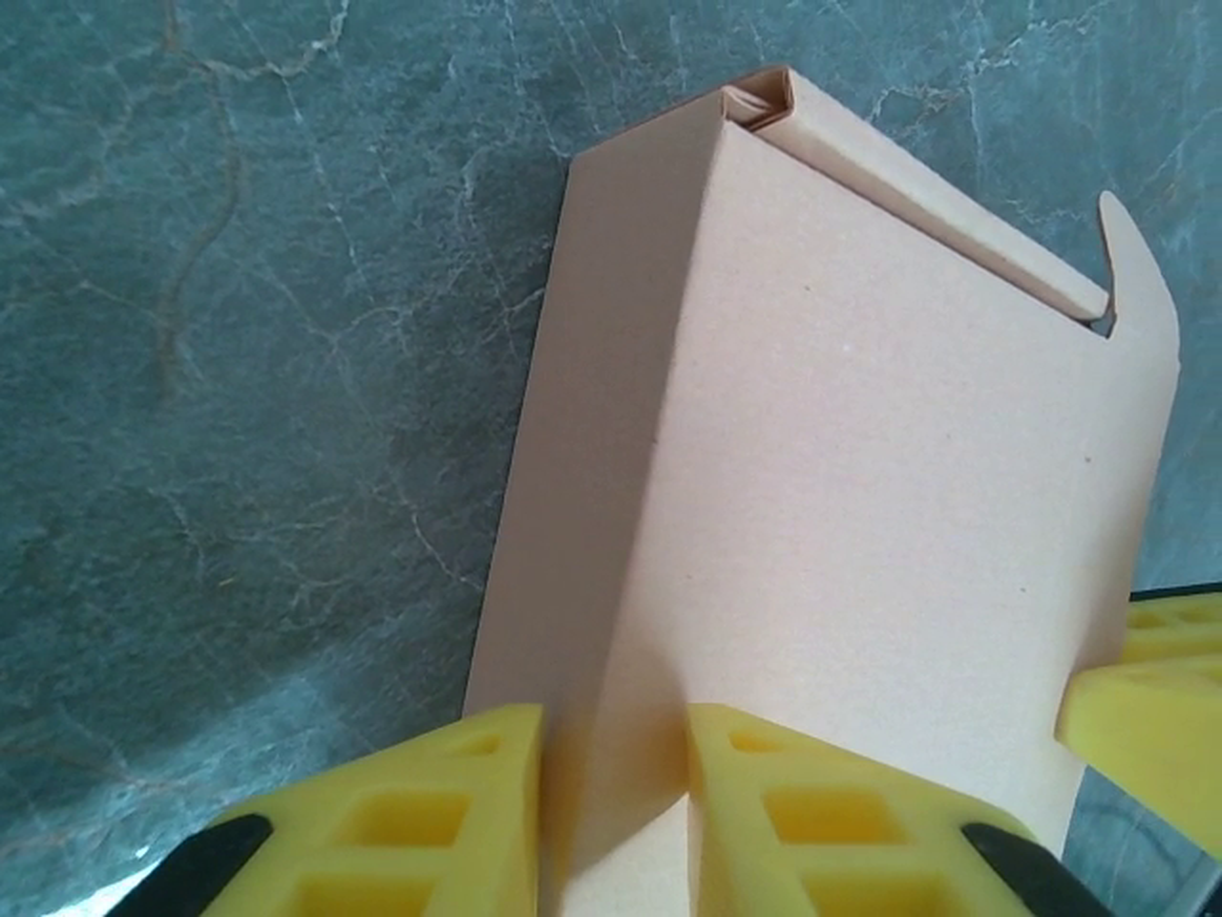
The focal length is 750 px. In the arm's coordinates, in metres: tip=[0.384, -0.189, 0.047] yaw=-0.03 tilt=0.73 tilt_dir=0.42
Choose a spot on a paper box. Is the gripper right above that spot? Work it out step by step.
Paper box: at (837, 453)
Going straight down, the gripper lands at: (611, 738)
Gap right in the picture ≈ 0.035 m
Gap up in the picture ≈ 0.032 m
Picture right, in the arm's axes = (cos(yaw), sin(yaw)) = (cos(-0.03), sin(-0.03)) = (1.000, -0.030)
Picture up, in the arm's axes = (-sin(yaw), cos(yaw)) = (0.030, 1.000)
Move = gap right × picture right + gap up × picture up = 0.035 × (1.000, -0.030) + 0.032 × (0.030, 1.000) = (0.036, 0.031) m
New position = tip + move = (0.384, -0.189) + (0.036, 0.031) = (0.420, -0.158) m
Distance to move = √(0.036² + 0.031²) = 0.048 m
Lined up (within 0.02 m)? 0.048 ≥ 0.02, so no
